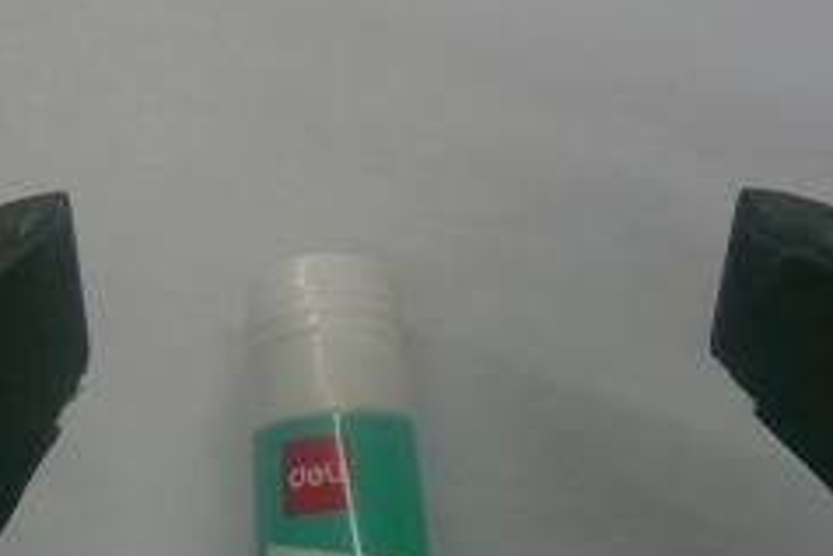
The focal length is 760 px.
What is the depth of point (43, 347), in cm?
8.6
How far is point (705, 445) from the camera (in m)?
0.13
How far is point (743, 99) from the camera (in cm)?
15.7
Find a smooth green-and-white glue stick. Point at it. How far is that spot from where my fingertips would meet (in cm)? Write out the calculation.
Where the fingertips would meet: pixel (405, 278), depth ≈ 11.2 cm
Smooth green-and-white glue stick: pixel (344, 547), depth ≈ 10.0 cm
Forward = object depth - fingertip depth = 10.0 - 11.2 = -1.2 cm
Right of the fingertips ≈ -0.9 cm
Down from the fingertips ≈ 3.5 cm
Straight-line distance = √(forward² + right² + down²) = √((-1.2)² + (-0.9)² + 3.5²) = 3.8 cm
